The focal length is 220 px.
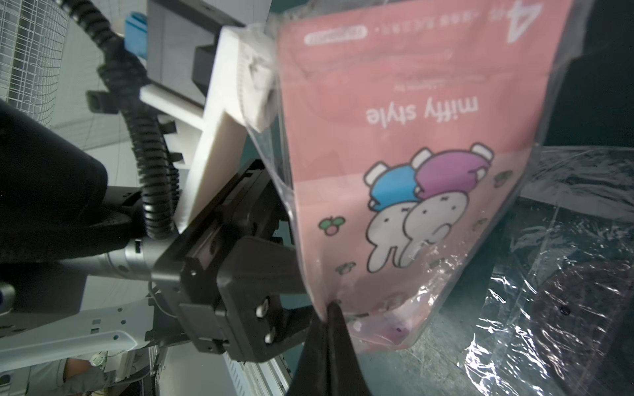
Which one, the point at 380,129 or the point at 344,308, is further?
the point at 344,308

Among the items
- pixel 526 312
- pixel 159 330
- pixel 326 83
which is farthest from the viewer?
pixel 159 330

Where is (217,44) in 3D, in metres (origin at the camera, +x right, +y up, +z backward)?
(-0.037, 0.051, -0.080)

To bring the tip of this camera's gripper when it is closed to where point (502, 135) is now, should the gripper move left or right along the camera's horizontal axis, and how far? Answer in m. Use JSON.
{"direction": "right", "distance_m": 0.045}

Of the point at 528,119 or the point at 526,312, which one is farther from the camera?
the point at 526,312

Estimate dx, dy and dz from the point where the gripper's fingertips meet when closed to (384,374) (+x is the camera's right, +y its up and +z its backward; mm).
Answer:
(63, -124, -137)

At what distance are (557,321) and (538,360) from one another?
3.0cm

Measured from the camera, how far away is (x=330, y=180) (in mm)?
66

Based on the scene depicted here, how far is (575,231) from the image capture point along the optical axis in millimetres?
157

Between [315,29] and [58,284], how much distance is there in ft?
0.629

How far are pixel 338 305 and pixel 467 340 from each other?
0.564 ft

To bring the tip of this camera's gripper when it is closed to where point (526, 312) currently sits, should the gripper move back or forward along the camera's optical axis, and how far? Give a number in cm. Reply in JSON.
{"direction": "forward", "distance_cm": 7.3}

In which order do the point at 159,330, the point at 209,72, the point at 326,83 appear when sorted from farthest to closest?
the point at 159,330
the point at 209,72
the point at 326,83

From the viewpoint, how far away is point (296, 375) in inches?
2.41

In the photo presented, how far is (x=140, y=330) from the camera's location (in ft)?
1.072

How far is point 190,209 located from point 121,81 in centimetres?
5.6

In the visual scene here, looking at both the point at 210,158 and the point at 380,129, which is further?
the point at 210,158

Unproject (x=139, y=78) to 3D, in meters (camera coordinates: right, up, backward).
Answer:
(-0.073, 0.044, -0.090)

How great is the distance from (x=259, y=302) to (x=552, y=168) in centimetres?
22.8

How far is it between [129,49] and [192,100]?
0.029 metres

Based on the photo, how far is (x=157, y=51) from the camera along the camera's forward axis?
8.5 cm

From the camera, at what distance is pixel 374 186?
0.067 metres

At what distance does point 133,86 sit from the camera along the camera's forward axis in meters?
0.089

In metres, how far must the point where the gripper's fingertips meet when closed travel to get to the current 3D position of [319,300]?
0.017

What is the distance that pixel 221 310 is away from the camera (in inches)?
4.46

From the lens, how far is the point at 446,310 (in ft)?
0.665

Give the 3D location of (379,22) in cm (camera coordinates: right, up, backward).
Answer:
(1.4, 3.8, -5.2)
